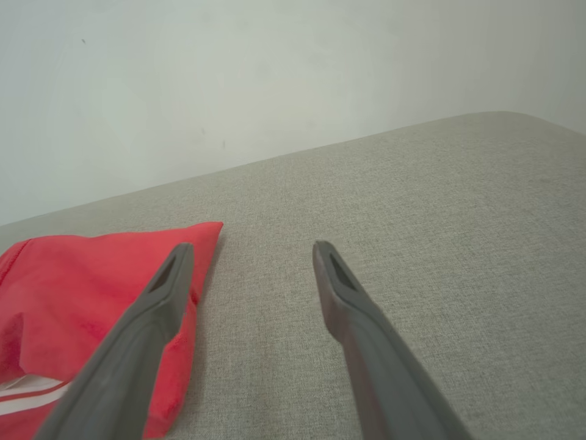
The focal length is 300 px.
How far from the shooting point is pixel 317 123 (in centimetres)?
60.7

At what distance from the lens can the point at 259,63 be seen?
0.552 meters

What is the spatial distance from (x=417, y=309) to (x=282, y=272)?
0.095m

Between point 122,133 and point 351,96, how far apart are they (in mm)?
460

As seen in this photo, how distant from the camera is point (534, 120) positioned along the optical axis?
42.7cm

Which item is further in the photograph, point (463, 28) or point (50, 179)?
point (50, 179)

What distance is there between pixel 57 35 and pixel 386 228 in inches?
25.77

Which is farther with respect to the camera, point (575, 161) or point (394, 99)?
point (394, 99)

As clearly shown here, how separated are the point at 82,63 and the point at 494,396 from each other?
728 millimetres

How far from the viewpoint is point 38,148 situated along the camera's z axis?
59.3 centimetres

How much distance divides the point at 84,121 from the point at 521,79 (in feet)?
2.761

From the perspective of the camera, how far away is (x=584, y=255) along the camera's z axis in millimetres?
200

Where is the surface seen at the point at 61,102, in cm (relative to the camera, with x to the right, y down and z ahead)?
(-45.7, -23.4, 55.7)

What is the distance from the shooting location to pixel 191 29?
52.0cm

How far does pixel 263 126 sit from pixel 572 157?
46.2 cm

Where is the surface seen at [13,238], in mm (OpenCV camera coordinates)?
(-423, 25, 403)

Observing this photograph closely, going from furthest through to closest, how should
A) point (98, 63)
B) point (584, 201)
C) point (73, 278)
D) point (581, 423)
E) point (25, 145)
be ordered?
1. point (25, 145)
2. point (98, 63)
3. point (584, 201)
4. point (73, 278)
5. point (581, 423)

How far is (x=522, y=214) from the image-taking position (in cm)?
24.0

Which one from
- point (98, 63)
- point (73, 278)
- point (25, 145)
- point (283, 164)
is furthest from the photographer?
point (25, 145)

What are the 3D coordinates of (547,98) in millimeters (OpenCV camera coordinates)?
(480, -228, 606)

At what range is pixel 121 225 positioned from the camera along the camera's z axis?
34.8cm

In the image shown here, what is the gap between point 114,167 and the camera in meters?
0.624

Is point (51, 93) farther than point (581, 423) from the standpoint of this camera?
Yes
